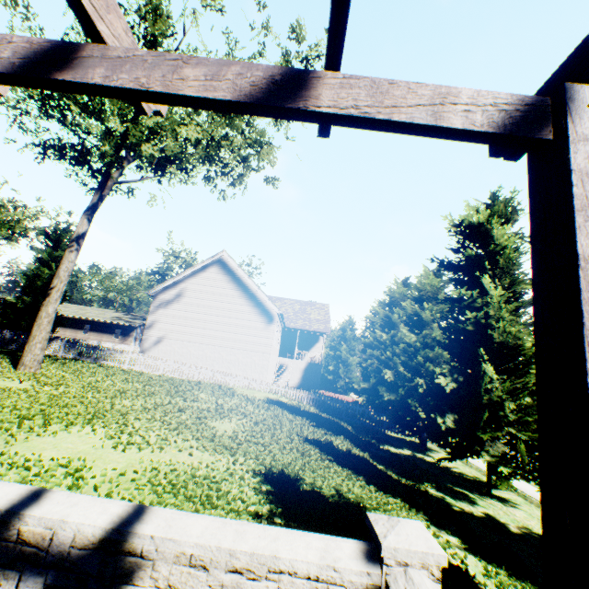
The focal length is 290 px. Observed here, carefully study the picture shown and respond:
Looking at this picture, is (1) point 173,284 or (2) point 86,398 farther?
(1) point 173,284

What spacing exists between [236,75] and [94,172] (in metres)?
17.2

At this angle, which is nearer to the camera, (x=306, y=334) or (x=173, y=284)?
(x=173, y=284)

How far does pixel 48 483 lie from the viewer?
4.43 metres

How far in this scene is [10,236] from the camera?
45375mm

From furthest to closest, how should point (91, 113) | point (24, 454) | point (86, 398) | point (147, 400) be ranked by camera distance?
point (91, 113) > point (147, 400) > point (86, 398) > point (24, 454)

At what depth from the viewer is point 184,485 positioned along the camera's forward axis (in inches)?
215

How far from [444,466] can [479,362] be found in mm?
5782

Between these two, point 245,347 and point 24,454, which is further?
point 245,347

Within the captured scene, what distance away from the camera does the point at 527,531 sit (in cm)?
823

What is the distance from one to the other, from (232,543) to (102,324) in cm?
5378

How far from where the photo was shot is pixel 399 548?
2.03m

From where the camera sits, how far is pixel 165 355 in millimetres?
22984

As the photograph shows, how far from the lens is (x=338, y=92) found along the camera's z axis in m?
0.97

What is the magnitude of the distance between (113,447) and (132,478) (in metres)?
1.55

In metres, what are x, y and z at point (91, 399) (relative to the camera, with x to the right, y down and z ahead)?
(-6.63, 3.44, 9.62)

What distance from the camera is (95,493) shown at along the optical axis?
4.59 meters

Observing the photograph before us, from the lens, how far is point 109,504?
225 cm

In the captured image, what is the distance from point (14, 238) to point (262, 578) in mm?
58307

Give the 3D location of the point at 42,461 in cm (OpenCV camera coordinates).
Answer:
(-439, 291, 514)

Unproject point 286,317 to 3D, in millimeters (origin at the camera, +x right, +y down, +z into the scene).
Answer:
(-929, 2787, 34969)

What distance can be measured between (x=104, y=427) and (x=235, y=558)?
7100 millimetres

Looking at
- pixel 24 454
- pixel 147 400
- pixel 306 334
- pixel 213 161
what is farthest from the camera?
pixel 306 334
